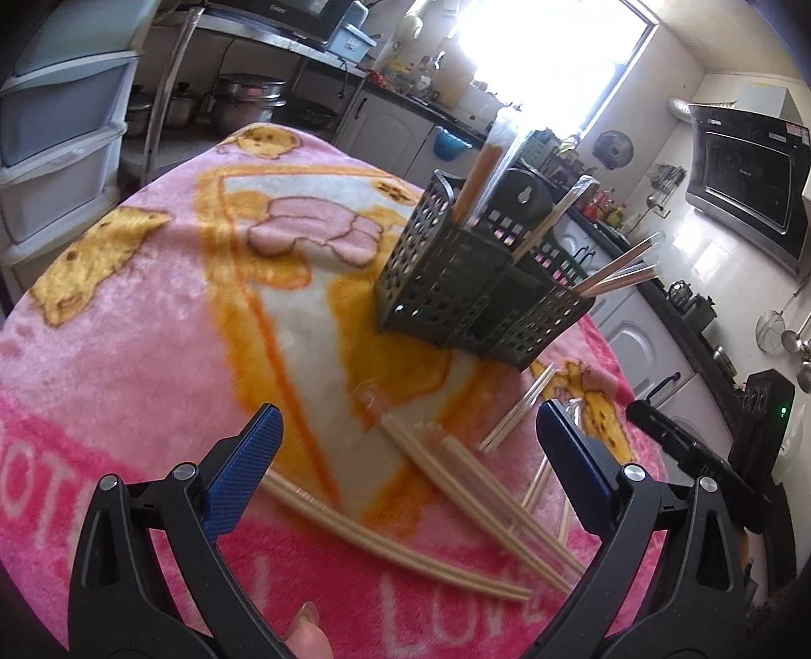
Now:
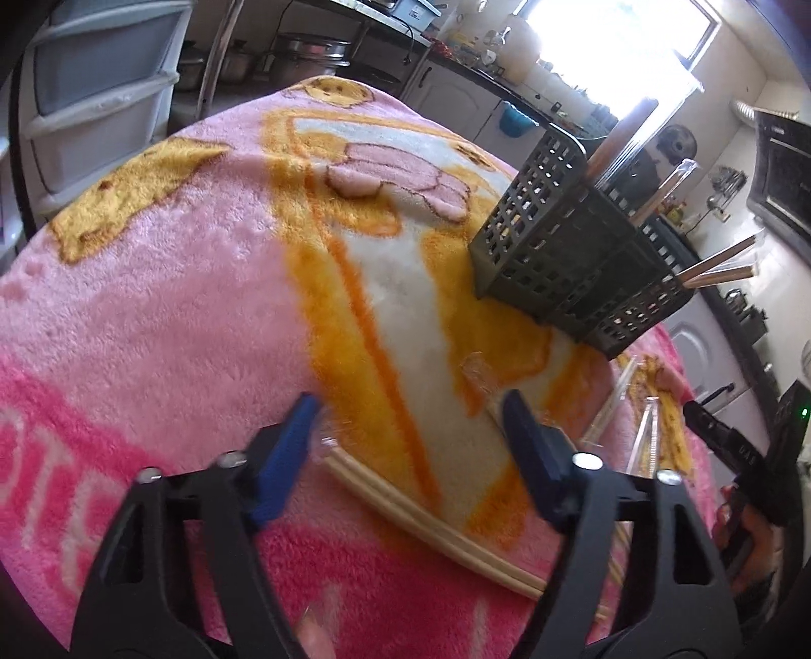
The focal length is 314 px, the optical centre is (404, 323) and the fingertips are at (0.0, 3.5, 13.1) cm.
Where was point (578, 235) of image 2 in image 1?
[457, 270]
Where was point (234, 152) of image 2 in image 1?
[173, 221]
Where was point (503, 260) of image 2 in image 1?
[393, 299]
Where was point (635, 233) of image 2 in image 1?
[514, 260]
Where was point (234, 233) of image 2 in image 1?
[177, 298]
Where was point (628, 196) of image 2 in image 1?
[524, 221]
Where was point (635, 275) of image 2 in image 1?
[524, 295]
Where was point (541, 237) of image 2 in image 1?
[423, 276]
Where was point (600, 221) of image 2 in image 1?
[476, 255]
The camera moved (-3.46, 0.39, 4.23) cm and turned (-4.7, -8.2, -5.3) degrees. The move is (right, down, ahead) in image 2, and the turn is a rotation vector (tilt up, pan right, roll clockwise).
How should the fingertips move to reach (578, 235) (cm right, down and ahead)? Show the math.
Same point in image 1: (457, 270)
Lens distortion: too large to triangulate
Depth by eye ≈ 16.6 cm
Right of the camera ≈ 10.7 cm
Down from the camera ≈ -5.4 cm
From the fingertips = (right, down, depth) - fingertips = (10.7, -5.4, 16.6) - (0.0, 3.5, 13.1) = (10.7, -8.9, 3.5) cm
Between the fingers? no
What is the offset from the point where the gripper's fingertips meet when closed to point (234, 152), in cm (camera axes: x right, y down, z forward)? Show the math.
Same point in image 1: (173, 221)
Lens distortion: too large to triangulate
Depth by eye ≈ 18.1 cm
Right of the camera ≈ -12.6 cm
Down from the camera ≈ -12.7 cm
From the fingertips = (right, down, depth) - fingertips = (-12.6, -12.7, 18.1) - (0.0, 3.5, 13.1) = (-12.6, -16.2, 5.0) cm
Between the fingers? no
